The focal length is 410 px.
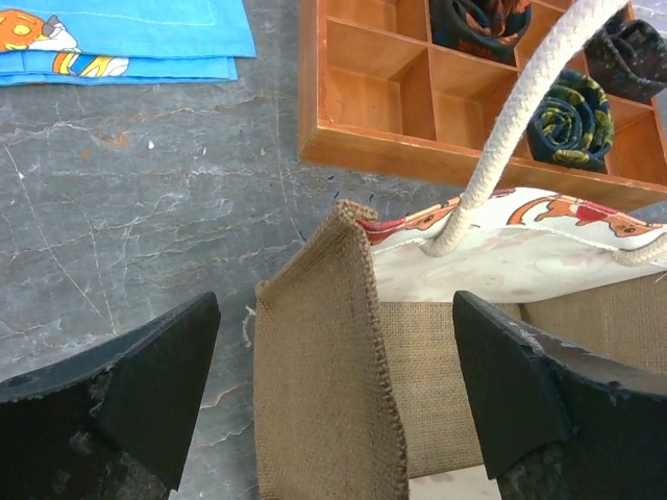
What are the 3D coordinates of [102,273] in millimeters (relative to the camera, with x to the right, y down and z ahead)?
(-136, 14, 232)

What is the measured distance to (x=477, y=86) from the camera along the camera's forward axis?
1.132 feet

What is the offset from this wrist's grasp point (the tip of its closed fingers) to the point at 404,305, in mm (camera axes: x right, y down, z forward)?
(48, 21, 140)

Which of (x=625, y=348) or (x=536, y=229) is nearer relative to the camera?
(x=536, y=229)

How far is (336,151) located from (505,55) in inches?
6.42

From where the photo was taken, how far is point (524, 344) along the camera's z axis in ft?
0.310

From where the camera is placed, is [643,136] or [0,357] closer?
[0,357]

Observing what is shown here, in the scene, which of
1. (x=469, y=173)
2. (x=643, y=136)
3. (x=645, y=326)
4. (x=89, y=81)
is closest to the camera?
(x=645, y=326)

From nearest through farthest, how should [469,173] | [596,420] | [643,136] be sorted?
[596,420] < [469,173] < [643,136]

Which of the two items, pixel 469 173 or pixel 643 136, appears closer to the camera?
pixel 469 173

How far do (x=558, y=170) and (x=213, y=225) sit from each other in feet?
0.857

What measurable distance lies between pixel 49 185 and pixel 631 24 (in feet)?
1.619

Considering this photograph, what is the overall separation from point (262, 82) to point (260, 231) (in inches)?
4.56

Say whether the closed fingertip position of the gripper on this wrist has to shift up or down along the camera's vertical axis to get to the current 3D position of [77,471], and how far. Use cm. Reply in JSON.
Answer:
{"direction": "down", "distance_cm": 1.9}

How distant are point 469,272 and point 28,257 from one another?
0.245 metres

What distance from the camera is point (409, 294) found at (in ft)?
0.882

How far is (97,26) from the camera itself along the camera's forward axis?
258 millimetres

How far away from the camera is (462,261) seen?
0.695 ft

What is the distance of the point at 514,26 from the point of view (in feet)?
1.033

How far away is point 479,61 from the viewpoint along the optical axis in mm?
316

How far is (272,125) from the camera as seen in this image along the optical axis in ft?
0.963

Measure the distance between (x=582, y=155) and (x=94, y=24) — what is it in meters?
0.341

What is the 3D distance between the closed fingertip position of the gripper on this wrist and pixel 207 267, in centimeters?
13.1

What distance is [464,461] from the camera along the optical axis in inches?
10.83

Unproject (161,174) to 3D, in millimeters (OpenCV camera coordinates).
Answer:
(-114, -48, 258)

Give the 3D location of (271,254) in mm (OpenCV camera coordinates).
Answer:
(-45, 4, 269)

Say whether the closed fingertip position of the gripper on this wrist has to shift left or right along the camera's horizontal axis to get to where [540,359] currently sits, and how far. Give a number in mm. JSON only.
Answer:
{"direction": "right", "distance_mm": 45}
